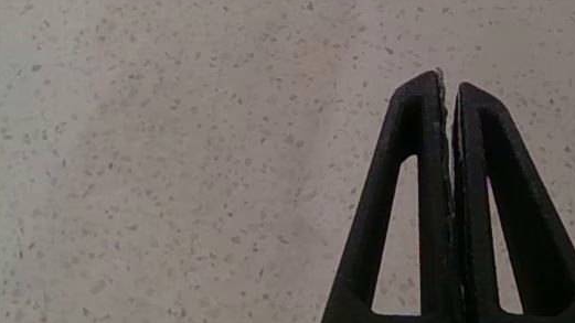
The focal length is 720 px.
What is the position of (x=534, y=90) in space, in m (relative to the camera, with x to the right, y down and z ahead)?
(0.117, -0.033, 0.326)

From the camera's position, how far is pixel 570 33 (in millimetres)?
339

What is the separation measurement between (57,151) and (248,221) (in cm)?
9.5

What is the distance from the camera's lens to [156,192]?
322 millimetres

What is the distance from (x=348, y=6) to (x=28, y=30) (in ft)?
0.53

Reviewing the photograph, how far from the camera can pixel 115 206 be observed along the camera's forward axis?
1.052 ft

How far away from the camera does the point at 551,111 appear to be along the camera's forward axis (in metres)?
0.32

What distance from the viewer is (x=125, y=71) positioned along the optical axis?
0.35 m

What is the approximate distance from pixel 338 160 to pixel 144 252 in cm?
9.1

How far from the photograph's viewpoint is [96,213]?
1.052 feet

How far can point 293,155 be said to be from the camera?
32.2cm

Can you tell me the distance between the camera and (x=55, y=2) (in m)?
0.38

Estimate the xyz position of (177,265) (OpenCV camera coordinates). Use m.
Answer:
(-0.044, 0.042, 0.305)

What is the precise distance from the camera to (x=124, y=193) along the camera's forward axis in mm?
323

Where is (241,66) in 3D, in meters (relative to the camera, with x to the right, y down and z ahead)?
(-0.021, -0.046, 0.348)

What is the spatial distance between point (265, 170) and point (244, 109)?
0.110 ft

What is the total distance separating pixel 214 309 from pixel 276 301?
2.5cm
